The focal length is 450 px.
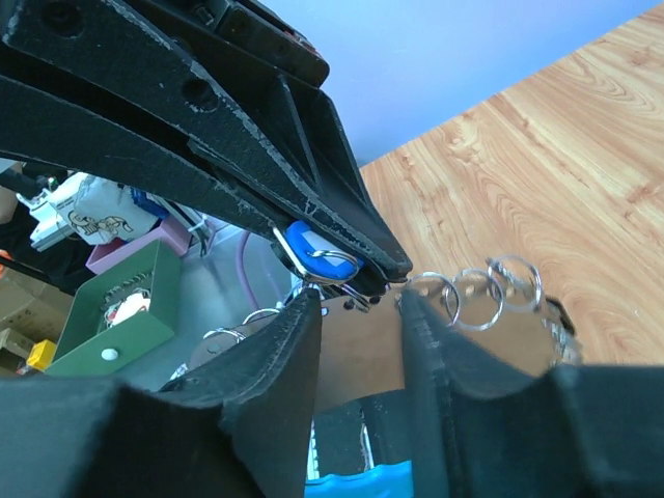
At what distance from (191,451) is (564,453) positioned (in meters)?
0.038

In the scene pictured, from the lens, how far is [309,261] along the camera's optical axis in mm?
122

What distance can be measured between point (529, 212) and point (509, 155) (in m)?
0.116

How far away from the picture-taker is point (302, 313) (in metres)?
0.120

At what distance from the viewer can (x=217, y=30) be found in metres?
0.136

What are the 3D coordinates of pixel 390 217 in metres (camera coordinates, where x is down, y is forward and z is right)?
(-0.044, 0.621, 0.083)

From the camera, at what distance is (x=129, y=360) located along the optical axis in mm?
690

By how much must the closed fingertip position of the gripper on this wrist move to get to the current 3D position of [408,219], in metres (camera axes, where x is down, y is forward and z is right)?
(-0.057, 0.450, 0.100)

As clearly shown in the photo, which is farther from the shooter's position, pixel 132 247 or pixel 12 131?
pixel 132 247

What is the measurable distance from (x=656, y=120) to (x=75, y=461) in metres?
0.626

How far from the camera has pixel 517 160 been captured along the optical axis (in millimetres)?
567

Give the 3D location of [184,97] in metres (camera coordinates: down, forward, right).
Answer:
(-0.040, 0.118, -0.038)

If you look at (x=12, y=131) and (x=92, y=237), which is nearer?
(x=12, y=131)

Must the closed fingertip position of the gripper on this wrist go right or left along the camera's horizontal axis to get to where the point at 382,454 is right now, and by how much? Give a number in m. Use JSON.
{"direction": "right", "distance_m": 0.042}

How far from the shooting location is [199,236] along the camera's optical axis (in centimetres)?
82.7

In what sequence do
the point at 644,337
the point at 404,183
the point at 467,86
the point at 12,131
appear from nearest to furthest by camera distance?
the point at 12,131 → the point at 644,337 → the point at 404,183 → the point at 467,86

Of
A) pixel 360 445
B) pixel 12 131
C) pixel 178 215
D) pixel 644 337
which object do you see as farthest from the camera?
pixel 178 215

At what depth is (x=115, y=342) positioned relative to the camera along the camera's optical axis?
666mm

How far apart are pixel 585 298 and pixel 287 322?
37.8 cm

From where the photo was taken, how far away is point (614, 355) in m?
0.352

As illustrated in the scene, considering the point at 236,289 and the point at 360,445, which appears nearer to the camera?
the point at 360,445

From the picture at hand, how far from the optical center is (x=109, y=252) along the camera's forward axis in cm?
85.0

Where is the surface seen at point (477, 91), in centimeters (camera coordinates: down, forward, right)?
(-26.5, 73.2, 24.6)

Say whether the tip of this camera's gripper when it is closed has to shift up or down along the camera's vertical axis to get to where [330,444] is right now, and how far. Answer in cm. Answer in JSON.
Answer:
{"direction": "down", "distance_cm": 17.1}

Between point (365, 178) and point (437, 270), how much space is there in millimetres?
255

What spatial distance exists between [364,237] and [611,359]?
1.056 ft

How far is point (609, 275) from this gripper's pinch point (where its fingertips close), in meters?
0.357
